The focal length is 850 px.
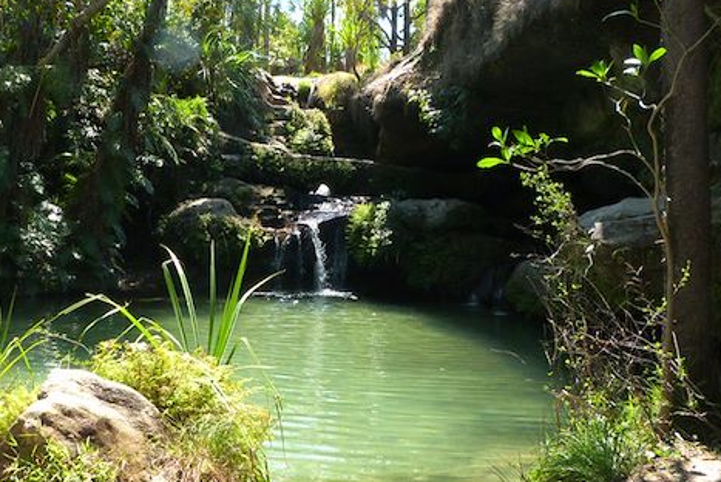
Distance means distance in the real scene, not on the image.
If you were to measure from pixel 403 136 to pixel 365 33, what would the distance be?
15911mm

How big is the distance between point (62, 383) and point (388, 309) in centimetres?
1066

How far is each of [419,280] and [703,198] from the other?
35.8 feet

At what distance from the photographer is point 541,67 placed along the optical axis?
12601 millimetres

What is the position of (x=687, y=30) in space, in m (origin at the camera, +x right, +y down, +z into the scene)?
(1.83, -1.19, 4.96)

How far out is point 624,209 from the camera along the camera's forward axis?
856 cm

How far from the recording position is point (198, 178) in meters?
18.8

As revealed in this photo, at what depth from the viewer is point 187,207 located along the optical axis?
17.2 meters

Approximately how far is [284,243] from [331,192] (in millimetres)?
3355

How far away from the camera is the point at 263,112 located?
2259cm

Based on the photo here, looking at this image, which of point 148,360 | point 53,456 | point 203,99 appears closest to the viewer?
point 53,456

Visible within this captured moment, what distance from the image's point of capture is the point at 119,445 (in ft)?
12.0

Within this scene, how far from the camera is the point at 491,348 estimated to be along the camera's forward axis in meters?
10.8

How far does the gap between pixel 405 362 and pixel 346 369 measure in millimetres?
868

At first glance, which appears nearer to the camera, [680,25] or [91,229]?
[680,25]

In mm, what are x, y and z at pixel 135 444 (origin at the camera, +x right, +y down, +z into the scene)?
(-1006, 907, 3727)

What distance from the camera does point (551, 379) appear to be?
872 centimetres

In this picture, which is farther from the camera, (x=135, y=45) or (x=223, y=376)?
(x=135, y=45)

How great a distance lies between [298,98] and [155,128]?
10404mm

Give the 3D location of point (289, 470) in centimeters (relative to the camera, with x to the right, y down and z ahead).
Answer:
(-48, 153, 570)

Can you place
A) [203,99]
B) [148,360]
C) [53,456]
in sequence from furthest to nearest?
[203,99], [148,360], [53,456]

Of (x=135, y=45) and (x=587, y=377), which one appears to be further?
(x=135, y=45)

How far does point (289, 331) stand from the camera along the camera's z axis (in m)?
11.5
